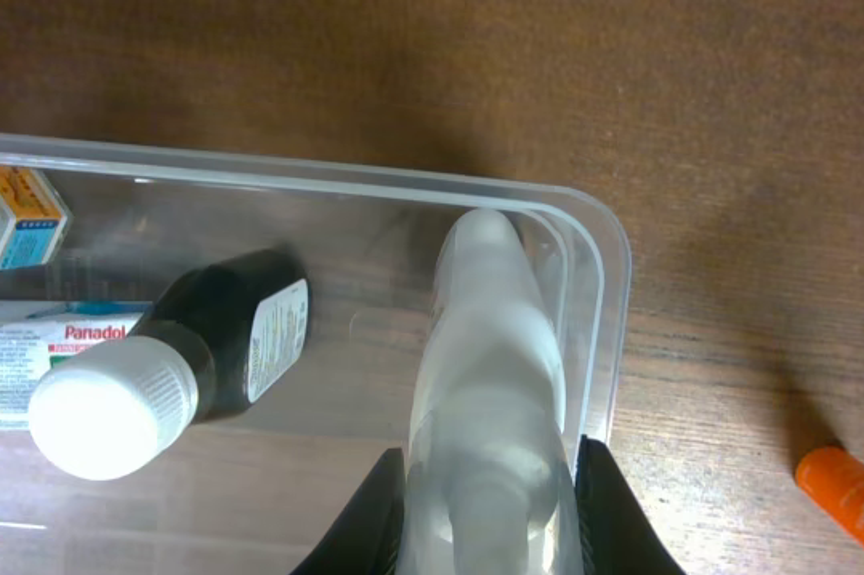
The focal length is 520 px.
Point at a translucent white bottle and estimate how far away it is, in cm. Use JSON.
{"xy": [488, 473], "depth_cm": 7.6}
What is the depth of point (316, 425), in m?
0.24
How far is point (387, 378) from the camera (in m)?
0.24
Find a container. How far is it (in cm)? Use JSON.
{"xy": [225, 511], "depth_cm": 25.2}
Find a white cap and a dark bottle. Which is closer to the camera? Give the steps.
White cap: pixel (114, 401), depth ~ 11.6 cm
Dark bottle: pixel (210, 346), depth ~ 14.7 cm
Comparison: 11.6 < 14.7
Closer: white cap
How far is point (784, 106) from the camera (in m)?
0.21
